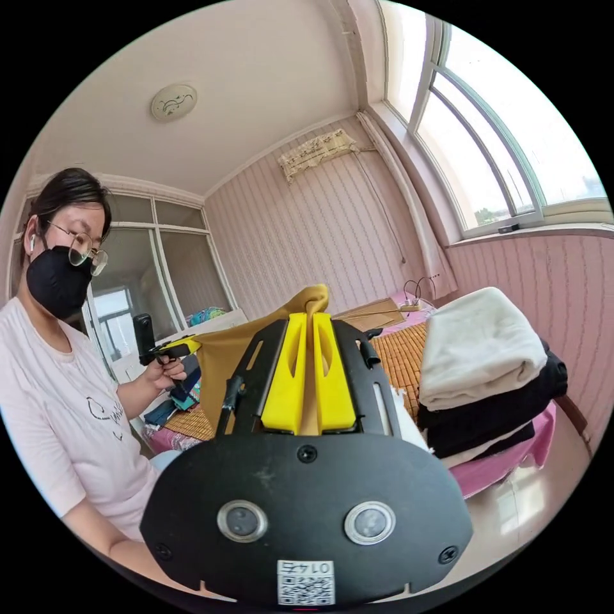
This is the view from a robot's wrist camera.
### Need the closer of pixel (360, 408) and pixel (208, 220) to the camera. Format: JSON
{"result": "pixel (360, 408)"}

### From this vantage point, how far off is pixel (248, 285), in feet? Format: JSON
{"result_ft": 7.9}

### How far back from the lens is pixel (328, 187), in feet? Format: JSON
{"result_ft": 5.9}

